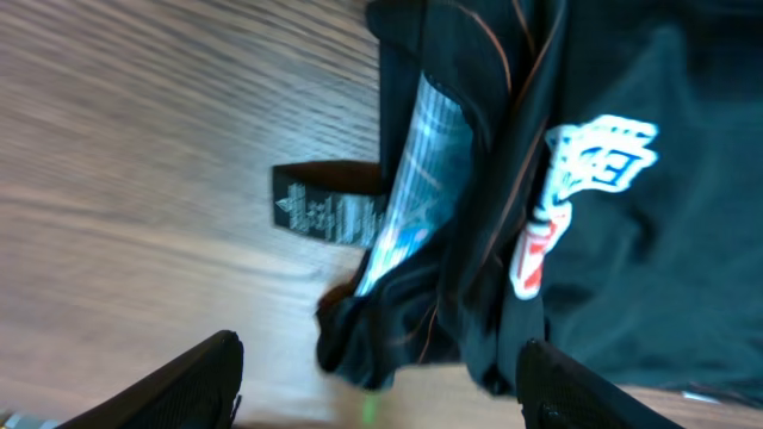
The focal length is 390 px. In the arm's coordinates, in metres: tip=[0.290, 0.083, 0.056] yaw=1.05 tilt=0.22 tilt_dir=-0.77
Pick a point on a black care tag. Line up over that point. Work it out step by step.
Black care tag: at (337, 216)
Spot straight below the gripper: (390, 206)
Gap right in the picture ≈ -0.021 m
Gap up in the picture ≈ -0.008 m
Picture right, in the arm's axes = (cos(yaw), sin(yaw)) = (cos(1.05), sin(1.05)) = (0.498, 0.867)
Picture up, in the arm's axes = (-sin(yaw), cos(yaw)) = (-0.867, 0.498)
Move = gap right · picture right + gap up · picture up = -0.021 · (0.498, 0.867) + (-0.008) · (-0.867, 0.498) = (-0.004, -0.022) m
Target = tip + move = (0.290, 0.083) + (-0.004, -0.022) = (0.286, 0.061) m
Length of the move = √((-0.004)² + (-0.022)²) = 0.022 m
Lined up before moving (within 0.02 m)? 0.022 ≥ 0.02, so no
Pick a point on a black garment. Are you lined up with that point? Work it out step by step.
Black garment: at (647, 305)
Spot straight below the gripper: (390, 206)
Gap right in the picture ≈ 0.105 m
Gap up in the picture ≈ -0.038 m
Picture right, in the arm's axes = (cos(yaw), sin(yaw)) = (cos(1.05), sin(1.05)) = (0.498, 0.867)
Picture up, in the arm's axes = (-sin(yaw), cos(yaw)) = (-0.867, 0.498)
Move = gap right · picture right + gap up · picture up = 0.105 · (0.498, 0.867) + (-0.038) · (-0.867, 0.498) = (0.085, 0.072) m
Target = tip + move = (0.290, 0.083) + (0.085, 0.072) = (0.375, 0.155) m
Length of the move = √(0.085² + 0.072²) = 0.111 m
Lined up (within 0.02 m)? 0.111 ≥ 0.02, so no
